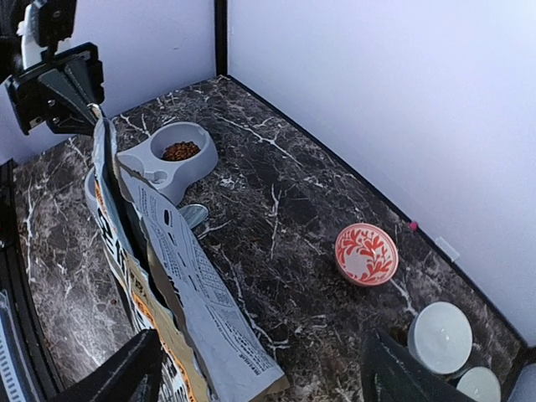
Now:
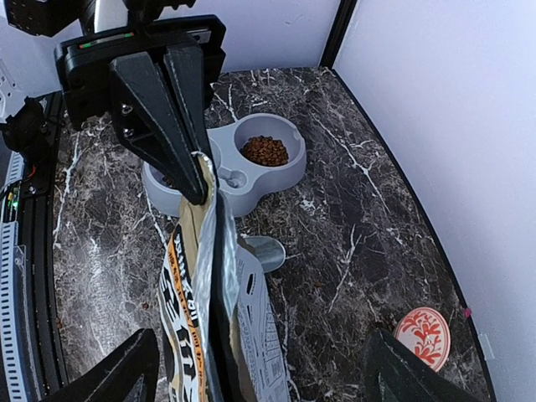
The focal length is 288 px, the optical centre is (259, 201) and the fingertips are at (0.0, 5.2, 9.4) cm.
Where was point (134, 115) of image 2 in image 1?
[56, 104]
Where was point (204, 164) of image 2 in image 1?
[95, 109]
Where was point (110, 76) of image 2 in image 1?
[39, 86]
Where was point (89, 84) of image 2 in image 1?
[28, 94]
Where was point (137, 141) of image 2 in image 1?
[62, 123]
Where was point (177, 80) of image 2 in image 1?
[74, 76]
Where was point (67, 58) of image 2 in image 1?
[13, 83]
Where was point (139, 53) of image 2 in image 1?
[51, 69]
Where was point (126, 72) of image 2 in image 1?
[46, 80]
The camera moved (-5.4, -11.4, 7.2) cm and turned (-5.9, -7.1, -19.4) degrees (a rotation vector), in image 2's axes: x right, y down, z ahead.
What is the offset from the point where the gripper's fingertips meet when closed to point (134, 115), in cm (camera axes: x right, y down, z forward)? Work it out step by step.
In image 1: (56, 104)
Lens distortion: too large to triangulate
Depth by eye: about 14.2 cm
Right of the camera: about -6.9 cm
Down from the camera: about -4.7 cm
From the fingertips = (right, down, depth) - fingertips = (-6.9, -4.7, 14.2) - (0.0, 5.2, 9.4) = (-6.9, -9.9, 4.8) cm
Is that point where the fingertips would close? no
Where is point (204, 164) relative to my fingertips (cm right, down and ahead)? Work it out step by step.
In image 1: (95, 109)
Lens distortion: too large to triangulate
Depth by eye: about 12.5 cm
Right of the camera = (x - centre x) * depth / focal length = (204 - 259) * 12.5 / 288 = -2.4 cm
Down from the camera = (y - centre y) * depth / focal length = (164 - 201) * 12.5 / 288 = -1.6 cm
From the fingertips = (right, down, depth) - fingertips = (-2.4, -1.6, 12.5) - (0.0, 5.2, 9.4) = (-2.4, -6.8, 3.1) cm
Is that point where the fingertips would close? no
